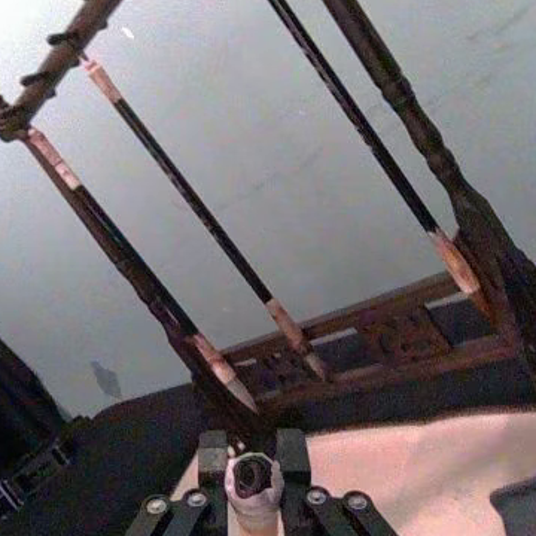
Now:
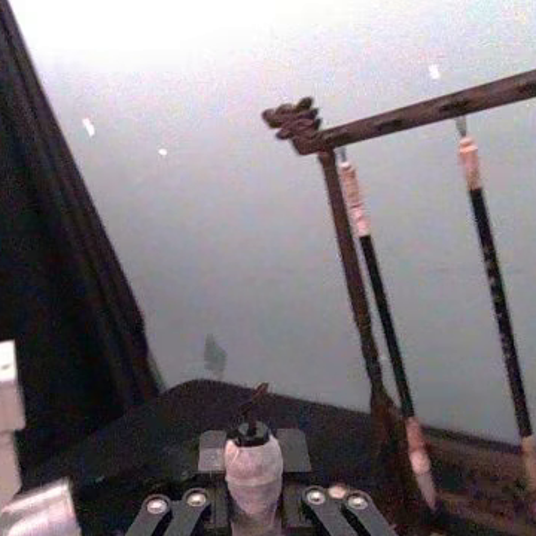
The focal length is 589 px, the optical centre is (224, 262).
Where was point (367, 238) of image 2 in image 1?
[82, 188]
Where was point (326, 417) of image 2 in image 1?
hidden
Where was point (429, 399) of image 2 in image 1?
[275, 328]
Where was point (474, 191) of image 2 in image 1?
[117, 104]
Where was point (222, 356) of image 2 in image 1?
[113, 377]
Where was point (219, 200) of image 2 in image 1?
[37, 229]
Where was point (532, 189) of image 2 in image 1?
[246, 99]
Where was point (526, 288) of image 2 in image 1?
[287, 188]
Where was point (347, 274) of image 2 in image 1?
[90, 231]
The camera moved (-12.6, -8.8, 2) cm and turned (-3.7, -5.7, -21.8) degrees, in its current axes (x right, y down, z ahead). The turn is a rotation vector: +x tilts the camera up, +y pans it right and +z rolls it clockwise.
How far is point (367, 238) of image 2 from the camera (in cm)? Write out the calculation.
Match in image 1: (82, 188)
Lens distortion: small
With the camera's turn undone = (82, 188) rotated by (3.7, 5.7, 21.8) degrees = (184, 115)
Disparity in x = 184 - 367 = -183 px
Pixels from centre = 184 - 224 = -40 px
Depth = (focal length * move right - pixels from centre * move ahead) / disparity = (589 * (-12.6) - (-40) * 2) / (-183) = (-7421.4 - (-80)) / (-183) = -7341.4 / (-183) = 40.1 cm
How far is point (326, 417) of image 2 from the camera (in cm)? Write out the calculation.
Match in image 1: hidden, so can't triangulate
Depth: about 72.8 cm
